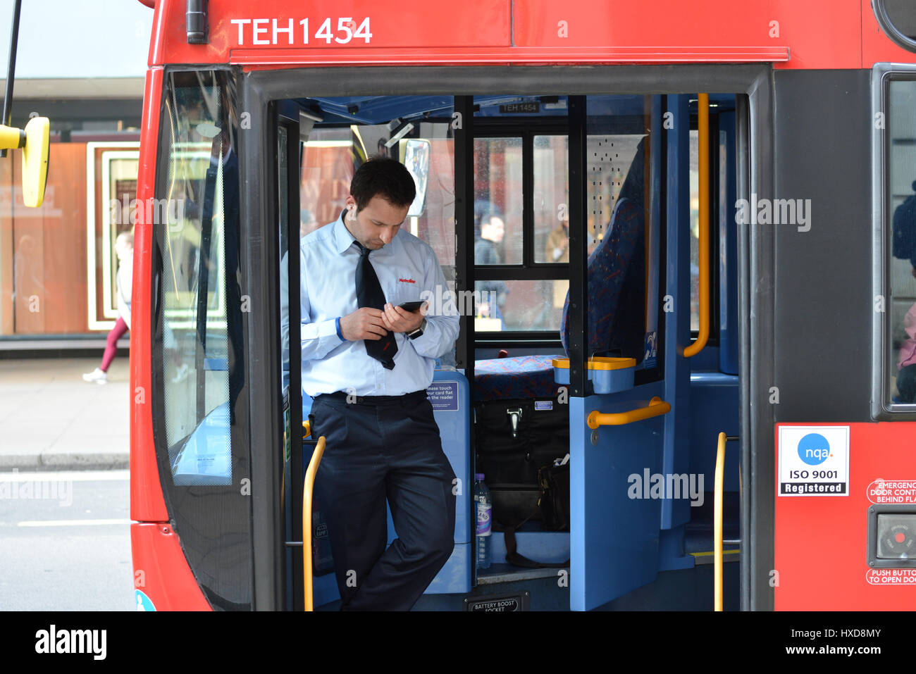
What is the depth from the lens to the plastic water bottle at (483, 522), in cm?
393.6
